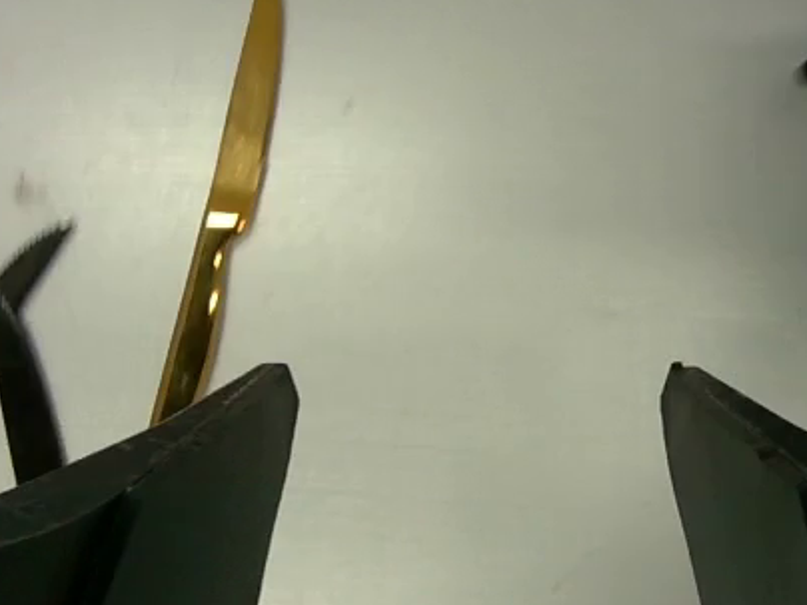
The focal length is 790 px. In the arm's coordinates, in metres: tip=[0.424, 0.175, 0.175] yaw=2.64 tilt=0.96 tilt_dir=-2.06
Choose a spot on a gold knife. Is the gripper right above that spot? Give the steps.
Gold knife: at (248, 124)
Going straight down, the gripper lands at: (493, 367)
Gap right in the image ≈ -0.101 m
Gap up in the image ≈ 0.101 m
Image right, in the arm's axes = (cos(yaw), sin(yaw)) = (cos(2.64), sin(2.64)) = (-0.877, 0.481)
Image up, in the arm's axes = (-sin(yaw), cos(yaw)) = (-0.481, -0.877)
Move = gap right × image right + gap up × image up = -0.101 × (-0.877, 0.481) + 0.101 × (-0.481, -0.877) = (0.040, -0.137) m
Target = tip + move = (0.424, 0.175) + (0.040, -0.137) = (0.464, 0.038) m
Distance to move = √(0.040² + (-0.137)²) = 0.143 m
Lined up (within 0.02 m)? 0.143 ≥ 0.02, so no
